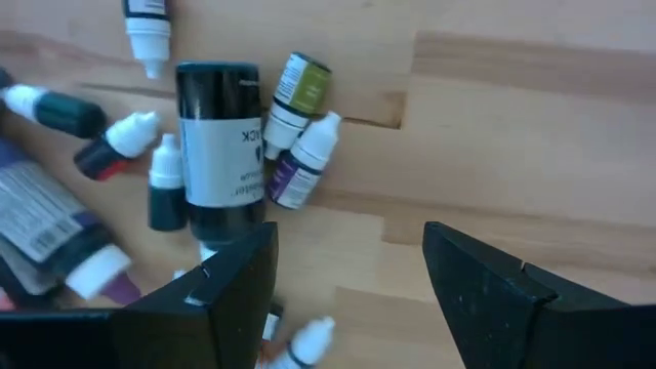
range the point at column 478, row 206 to the large dark bottle at pixel column 219, row 149: 0.120 m
distance from camera to the large dark bottle at pixel column 219, row 149: 0.136 m
camera range to the point at column 269, row 103: 0.160 m
depth reading for the point at column 406, row 254: 0.170 m
depth to the point at column 460, row 89: 0.147 m
further back: the point at column 227, row 293 or the point at column 478, row 206: the point at column 478, row 206
the point at column 573, row 223 camera range: 0.155 m
